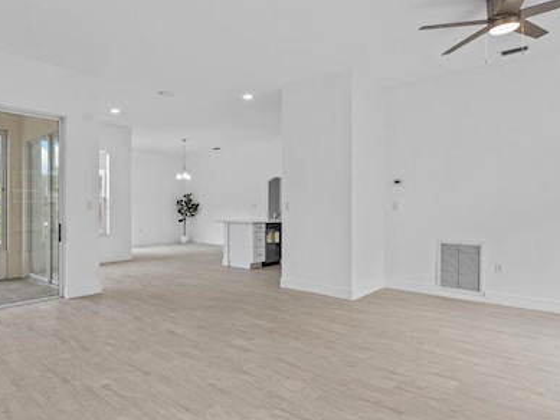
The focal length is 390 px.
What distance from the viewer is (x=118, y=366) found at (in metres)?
2.74

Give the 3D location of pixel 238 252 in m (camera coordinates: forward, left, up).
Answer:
(7.69, 0.87, -0.85)

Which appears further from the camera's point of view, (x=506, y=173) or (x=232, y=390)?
(x=506, y=173)

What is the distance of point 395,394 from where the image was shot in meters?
2.60

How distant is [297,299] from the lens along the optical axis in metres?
5.01

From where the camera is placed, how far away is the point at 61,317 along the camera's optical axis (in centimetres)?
384

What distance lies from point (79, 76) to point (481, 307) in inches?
226

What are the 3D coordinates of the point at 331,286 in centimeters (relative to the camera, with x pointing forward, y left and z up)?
(527, -64, -101)

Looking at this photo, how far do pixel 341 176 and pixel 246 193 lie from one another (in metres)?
6.45

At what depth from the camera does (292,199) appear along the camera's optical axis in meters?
5.63

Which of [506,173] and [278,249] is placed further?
[278,249]

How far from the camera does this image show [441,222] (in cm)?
562

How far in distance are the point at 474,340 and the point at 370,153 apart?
2.71 meters

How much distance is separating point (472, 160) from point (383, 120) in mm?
1294

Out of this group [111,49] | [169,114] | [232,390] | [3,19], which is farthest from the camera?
[169,114]

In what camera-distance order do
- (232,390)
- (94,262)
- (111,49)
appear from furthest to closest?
1. (94,262)
2. (111,49)
3. (232,390)

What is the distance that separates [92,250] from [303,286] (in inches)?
115

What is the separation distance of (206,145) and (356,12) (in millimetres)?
8117

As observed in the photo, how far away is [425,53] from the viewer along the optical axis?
4.74 metres

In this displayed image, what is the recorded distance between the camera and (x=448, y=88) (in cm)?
555

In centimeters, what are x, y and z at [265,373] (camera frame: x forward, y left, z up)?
(278, 12, -117)

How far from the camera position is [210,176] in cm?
1216

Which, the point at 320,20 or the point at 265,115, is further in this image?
the point at 265,115
